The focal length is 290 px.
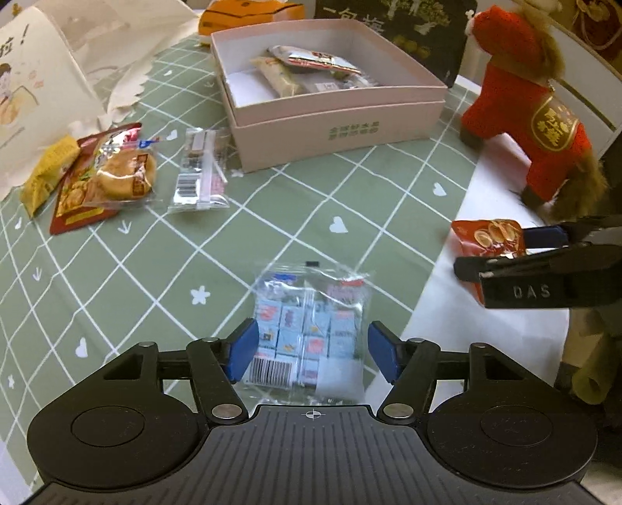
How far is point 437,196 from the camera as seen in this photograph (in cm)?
23.8

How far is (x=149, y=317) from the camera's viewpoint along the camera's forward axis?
0.17 meters

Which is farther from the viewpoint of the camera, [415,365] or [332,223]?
[332,223]

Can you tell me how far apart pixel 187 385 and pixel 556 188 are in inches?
14.52

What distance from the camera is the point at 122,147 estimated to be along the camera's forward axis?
22.3cm

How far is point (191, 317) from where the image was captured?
7.00 inches

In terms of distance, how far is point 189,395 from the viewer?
15.3cm

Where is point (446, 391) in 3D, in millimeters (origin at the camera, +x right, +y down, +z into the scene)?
(84, 85, 155)

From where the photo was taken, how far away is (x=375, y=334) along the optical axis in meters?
0.12

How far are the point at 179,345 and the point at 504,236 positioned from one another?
0.846 feet

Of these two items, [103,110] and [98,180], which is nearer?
[98,180]

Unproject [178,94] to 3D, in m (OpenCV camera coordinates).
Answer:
(-0.167, -0.203, 0.294)

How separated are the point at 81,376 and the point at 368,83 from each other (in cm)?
39.1

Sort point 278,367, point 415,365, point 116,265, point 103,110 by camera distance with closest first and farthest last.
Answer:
point 415,365 → point 278,367 → point 116,265 → point 103,110

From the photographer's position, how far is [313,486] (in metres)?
0.04

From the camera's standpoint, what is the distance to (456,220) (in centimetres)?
22.8

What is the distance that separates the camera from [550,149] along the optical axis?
0.20 metres

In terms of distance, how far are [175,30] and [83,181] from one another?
1.339 feet

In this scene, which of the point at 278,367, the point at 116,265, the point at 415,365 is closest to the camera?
the point at 415,365

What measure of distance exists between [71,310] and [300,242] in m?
0.19

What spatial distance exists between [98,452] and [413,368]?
8.6cm

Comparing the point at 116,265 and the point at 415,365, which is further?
the point at 116,265

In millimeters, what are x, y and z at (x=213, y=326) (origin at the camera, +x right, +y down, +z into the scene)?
(-64, 45, 177)
